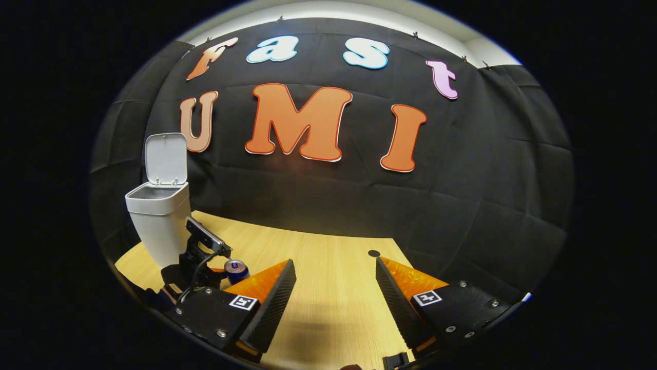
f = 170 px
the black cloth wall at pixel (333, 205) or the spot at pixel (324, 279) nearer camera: the spot at pixel (324, 279)
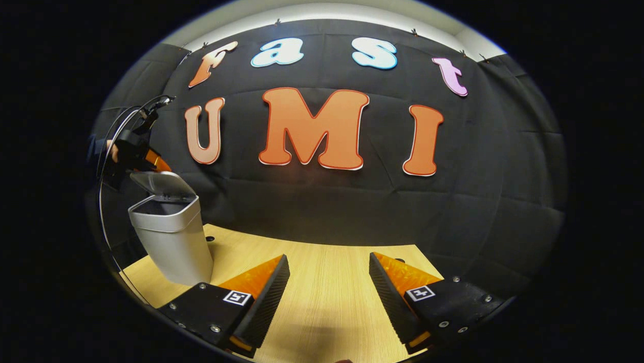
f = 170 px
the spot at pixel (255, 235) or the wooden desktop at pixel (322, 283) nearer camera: the wooden desktop at pixel (322, 283)
